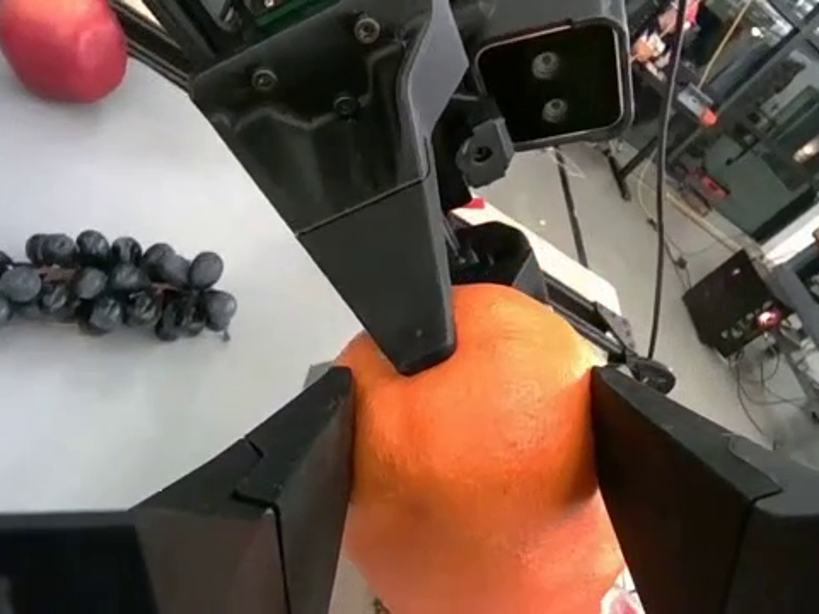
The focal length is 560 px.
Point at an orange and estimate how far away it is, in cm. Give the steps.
Position in the image: (478, 531)
Opposite edges: (355, 455), (592, 447)
Size in the image = √((592 - 355)² + (455 - 447)²) = 237 px
Physical size ≈ 4.1 cm
Distance from the camera = focal length × physical size / size in the image = 560 × 4.1 / 237 = 9.7 cm
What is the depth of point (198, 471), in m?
0.07
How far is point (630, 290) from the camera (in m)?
3.12
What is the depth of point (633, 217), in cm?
405.3
